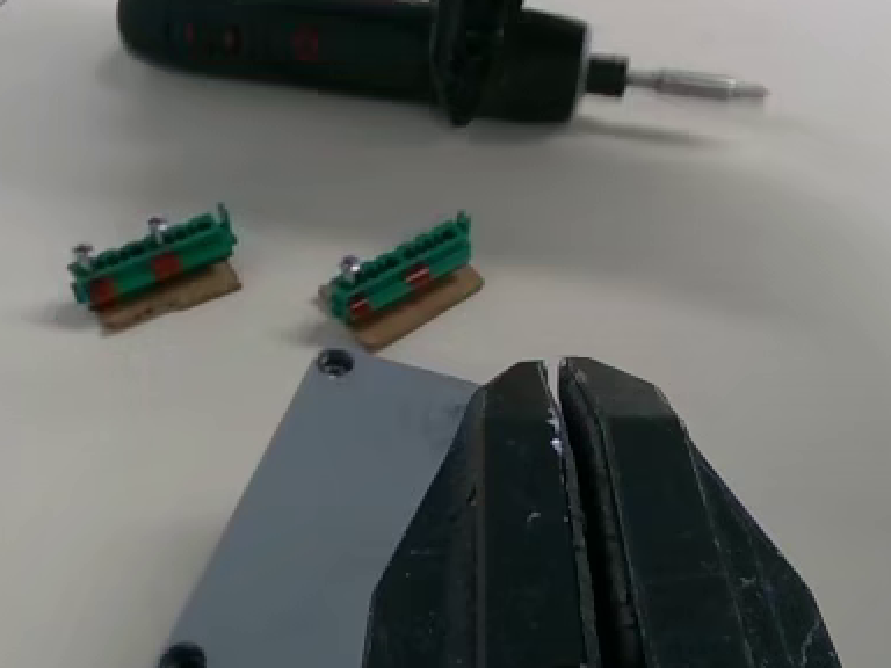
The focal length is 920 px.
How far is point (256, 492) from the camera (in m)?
0.168
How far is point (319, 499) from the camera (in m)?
0.170
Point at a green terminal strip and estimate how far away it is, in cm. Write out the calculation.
Location: (437, 251)
Edges: (330, 306), (469, 237)
Span in the image = sqrt((469 - 330)^2 + (306 - 237)^2) = 155 px
True span: about 4.5 cm
Distance from the camera = focal length * true span / span in the image = 920 * 4.5 / 155 = 26.7 cm
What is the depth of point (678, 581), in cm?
6.2
